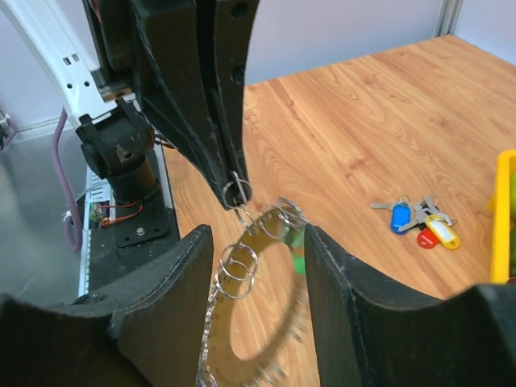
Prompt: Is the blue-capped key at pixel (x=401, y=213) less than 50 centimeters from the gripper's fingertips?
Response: Yes

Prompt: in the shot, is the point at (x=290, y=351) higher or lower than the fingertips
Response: Lower

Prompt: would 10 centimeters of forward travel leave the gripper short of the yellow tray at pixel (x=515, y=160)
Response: Yes

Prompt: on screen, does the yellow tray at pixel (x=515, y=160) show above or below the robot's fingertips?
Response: Above

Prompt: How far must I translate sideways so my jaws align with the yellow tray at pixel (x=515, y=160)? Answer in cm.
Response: Right: 31.8 centimeters

